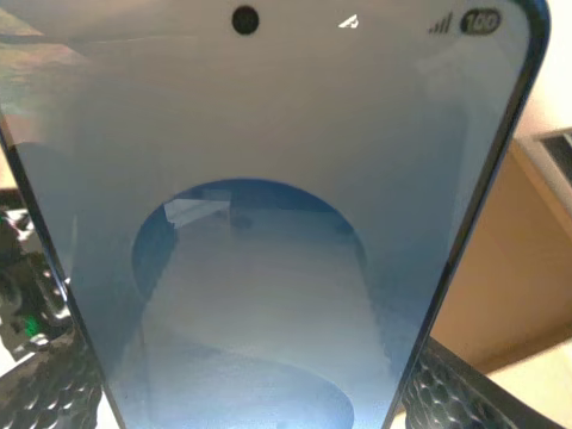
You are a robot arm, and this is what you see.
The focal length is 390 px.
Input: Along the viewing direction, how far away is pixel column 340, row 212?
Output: about 6.3 centimeters
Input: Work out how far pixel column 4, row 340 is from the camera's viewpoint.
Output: about 45.7 centimeters
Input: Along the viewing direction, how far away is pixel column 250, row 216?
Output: about 6.2 centimeters
